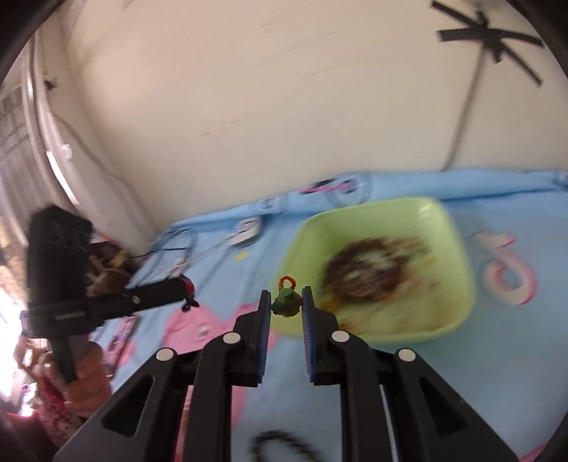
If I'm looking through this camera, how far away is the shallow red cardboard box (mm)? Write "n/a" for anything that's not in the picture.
n/a
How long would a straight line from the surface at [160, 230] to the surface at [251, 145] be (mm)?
588 mm.
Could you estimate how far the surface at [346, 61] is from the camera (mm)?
220 mm.
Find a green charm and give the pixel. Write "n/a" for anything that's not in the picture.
[286, 302]
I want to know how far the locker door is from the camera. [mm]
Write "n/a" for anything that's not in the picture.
n/a
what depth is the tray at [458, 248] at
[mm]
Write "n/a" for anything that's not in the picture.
144 mm.
